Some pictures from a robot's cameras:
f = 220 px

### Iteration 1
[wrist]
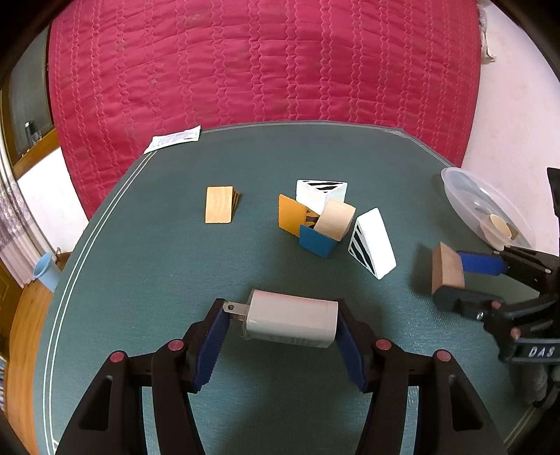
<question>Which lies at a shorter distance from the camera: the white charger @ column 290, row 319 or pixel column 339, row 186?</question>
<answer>the white charger @ column 290, row 319</answer>

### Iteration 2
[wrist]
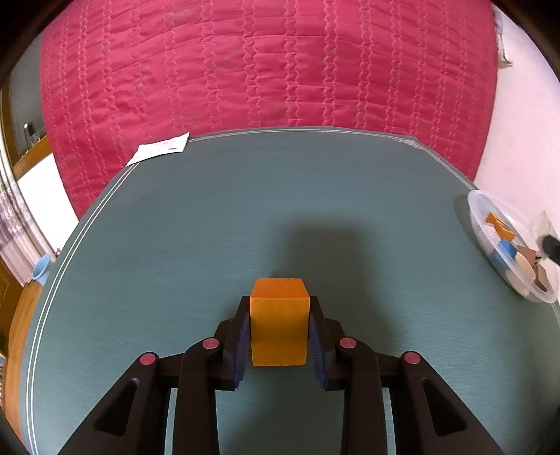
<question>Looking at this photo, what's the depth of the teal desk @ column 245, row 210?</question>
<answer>around 23.5 centimeters</answer>
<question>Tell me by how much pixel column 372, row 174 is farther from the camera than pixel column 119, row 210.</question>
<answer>around 5.3 centimeters</answer>
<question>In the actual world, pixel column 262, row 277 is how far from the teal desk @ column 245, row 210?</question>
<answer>around 9.3 centimeters</answer>
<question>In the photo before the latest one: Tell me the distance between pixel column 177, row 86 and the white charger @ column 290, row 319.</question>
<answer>around 64.9 centimeters</answer>
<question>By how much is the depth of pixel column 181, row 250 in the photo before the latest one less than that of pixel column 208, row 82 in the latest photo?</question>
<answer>19.4 centimeters</answer>
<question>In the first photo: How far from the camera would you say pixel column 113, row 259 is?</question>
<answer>around 18.9 centimeters</answer>
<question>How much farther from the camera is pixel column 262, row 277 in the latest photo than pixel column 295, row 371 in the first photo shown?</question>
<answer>4.8 centimeters</answer>
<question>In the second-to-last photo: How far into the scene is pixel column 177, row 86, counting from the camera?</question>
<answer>around 42.4 centimeters</answer>
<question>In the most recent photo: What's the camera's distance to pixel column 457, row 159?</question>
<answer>around 58.8 centimeters</answer>
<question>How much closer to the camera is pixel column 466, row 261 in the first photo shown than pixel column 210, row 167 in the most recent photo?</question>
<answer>17.5 centimeters</answer>
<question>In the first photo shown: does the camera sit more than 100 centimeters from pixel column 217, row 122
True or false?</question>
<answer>false</answer>
